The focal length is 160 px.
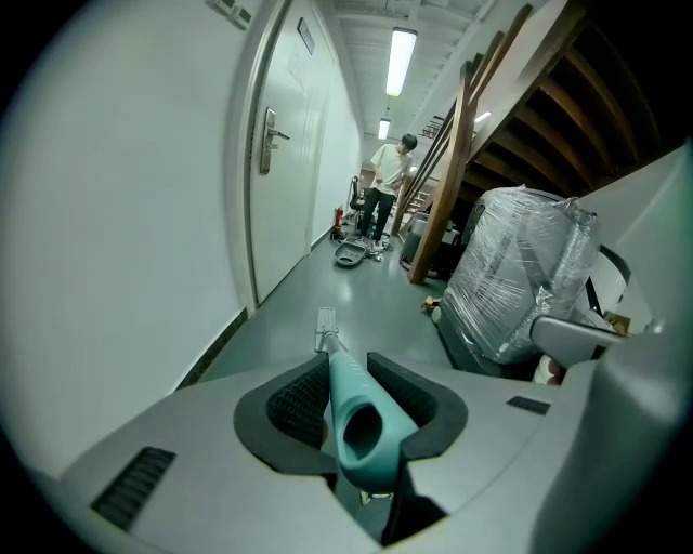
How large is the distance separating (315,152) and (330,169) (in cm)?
69.4

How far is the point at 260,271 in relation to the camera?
0.999m

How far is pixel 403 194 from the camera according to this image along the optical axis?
3181 mm

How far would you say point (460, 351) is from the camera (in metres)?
0.853

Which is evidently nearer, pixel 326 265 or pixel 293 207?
pixel 293 207

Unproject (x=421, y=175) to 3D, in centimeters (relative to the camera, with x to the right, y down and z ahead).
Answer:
(115.9, -160.7, 222.1)

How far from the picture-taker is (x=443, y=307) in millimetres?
1114

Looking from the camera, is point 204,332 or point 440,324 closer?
point 204,332

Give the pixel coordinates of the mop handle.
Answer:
(364, 426)

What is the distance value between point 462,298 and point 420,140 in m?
4.761

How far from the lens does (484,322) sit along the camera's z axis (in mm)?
722

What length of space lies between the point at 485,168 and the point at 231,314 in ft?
7.606

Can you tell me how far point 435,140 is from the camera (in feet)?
5.585

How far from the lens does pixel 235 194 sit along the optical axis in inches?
23.67

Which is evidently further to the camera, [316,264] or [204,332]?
[316,264]

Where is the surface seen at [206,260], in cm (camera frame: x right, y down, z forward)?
(-60.3, -7.1, 56.4)

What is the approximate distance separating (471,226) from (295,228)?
1.433 metres

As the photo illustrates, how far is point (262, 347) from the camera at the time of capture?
32.38 inches
